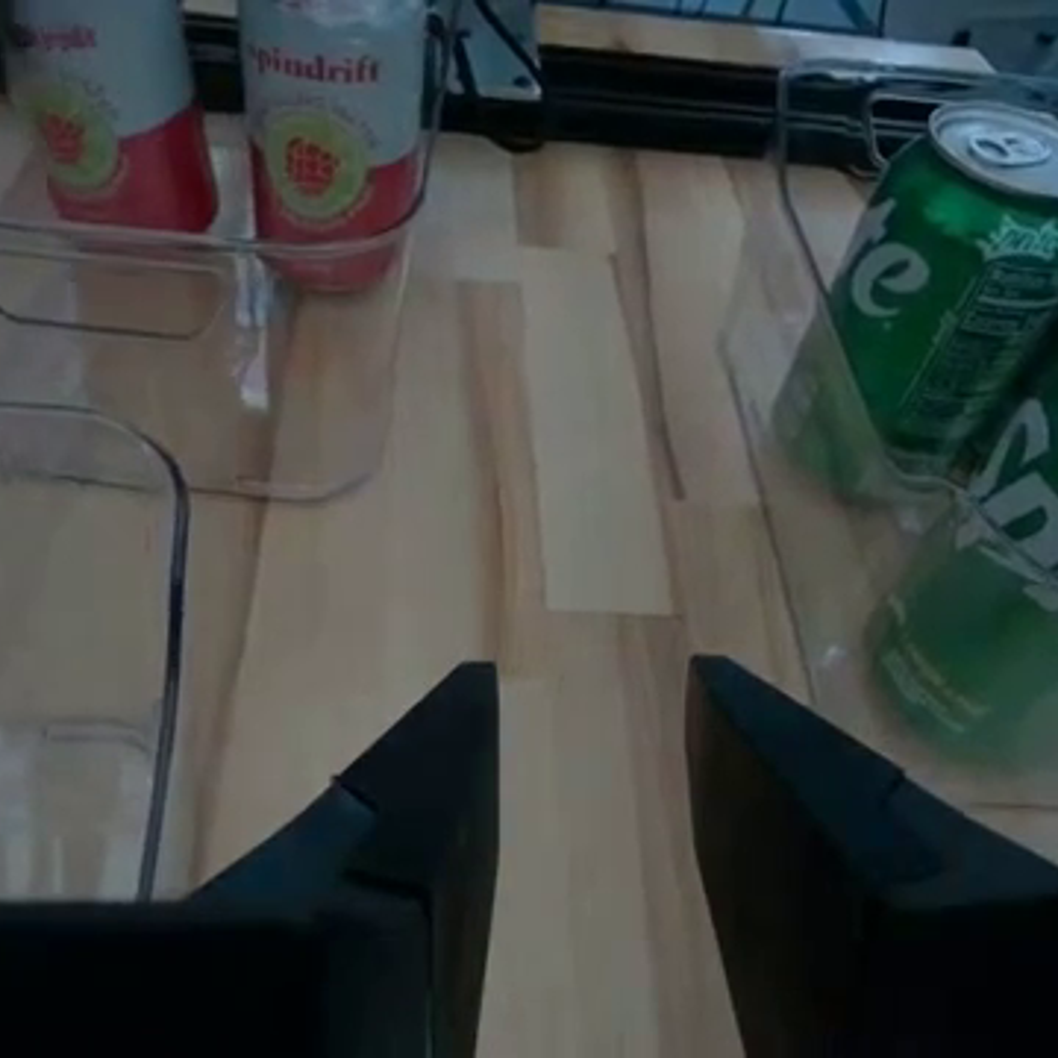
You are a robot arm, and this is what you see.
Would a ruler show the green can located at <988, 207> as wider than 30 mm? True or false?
True.

